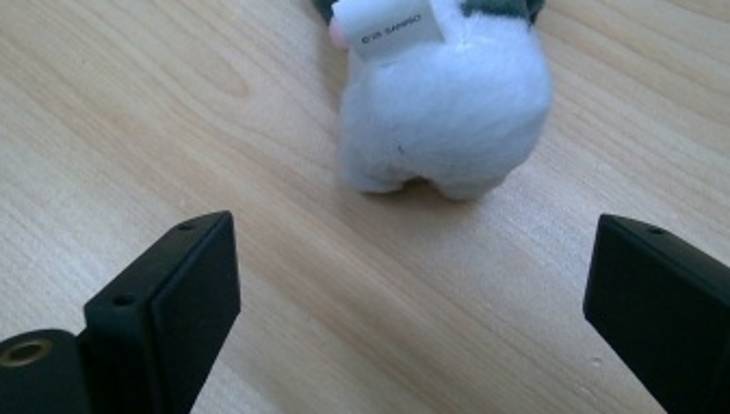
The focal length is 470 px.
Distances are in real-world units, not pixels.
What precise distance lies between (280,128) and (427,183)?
49mm

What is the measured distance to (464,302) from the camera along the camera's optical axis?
5.35 inches

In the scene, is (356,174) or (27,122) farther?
(27,122)

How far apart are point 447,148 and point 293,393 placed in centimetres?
7.9

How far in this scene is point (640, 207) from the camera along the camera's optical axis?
0.473ft

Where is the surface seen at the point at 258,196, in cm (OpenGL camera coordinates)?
(-3.2, 0.3, -14.5)

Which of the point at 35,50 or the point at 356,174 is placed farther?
the point at 35,50

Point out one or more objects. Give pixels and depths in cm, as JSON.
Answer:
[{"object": "small paper tag", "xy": [388, 14], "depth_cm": 9.1}]

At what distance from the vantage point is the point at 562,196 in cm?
14.5

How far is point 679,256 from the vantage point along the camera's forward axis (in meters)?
0.076

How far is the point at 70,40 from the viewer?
15.9 centimetres

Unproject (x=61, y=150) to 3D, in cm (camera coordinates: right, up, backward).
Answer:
(-9.5, 1.7, -14.9)

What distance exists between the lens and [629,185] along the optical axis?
14.6 cm

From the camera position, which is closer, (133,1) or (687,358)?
(687,358)

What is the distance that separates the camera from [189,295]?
2.94 inches

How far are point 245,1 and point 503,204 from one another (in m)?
0.110

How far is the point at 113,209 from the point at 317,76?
75 mm

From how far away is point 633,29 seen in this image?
162 mm
